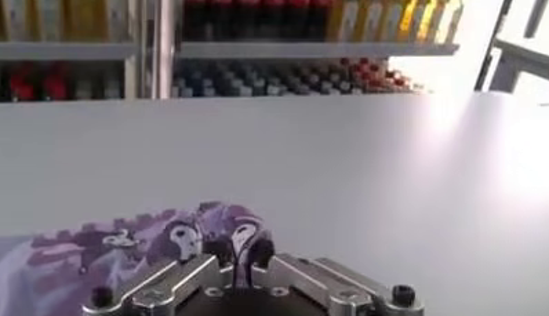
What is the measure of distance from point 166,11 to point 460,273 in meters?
0.77

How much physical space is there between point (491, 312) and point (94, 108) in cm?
43.7

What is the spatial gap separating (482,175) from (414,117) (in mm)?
155

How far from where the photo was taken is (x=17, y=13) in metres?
0.90

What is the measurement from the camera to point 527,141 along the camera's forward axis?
0.65 m

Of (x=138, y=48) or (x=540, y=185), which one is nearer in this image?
(x=540, y=185)

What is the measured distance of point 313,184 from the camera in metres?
0.45

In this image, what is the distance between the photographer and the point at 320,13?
48.06 inches

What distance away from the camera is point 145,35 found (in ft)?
3.33

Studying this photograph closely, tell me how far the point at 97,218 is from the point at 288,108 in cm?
32.7

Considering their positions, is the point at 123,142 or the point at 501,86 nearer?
the point at 123,142

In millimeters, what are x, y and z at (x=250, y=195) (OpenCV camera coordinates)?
(-23, 33, 416)

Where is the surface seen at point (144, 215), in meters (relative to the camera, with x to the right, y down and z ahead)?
(-0.107, 0.047, 0.361)

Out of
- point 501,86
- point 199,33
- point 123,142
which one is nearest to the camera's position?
point 123,142

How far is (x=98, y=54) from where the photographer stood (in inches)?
38.88

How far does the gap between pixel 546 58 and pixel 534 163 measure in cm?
72.9

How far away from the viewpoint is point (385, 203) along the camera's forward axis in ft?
1.46

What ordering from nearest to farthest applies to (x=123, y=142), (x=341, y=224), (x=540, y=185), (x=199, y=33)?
(x=341, y=224) < (x=123, y=142) < (x=540, y=185) < (x=199, y=33)

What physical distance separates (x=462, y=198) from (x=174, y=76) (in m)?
0.70

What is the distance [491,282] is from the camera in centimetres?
37.0

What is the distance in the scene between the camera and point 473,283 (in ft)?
1.20

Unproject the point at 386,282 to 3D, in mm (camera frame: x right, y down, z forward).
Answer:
(80, 90, 347)

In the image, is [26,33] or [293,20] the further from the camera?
[293,20]
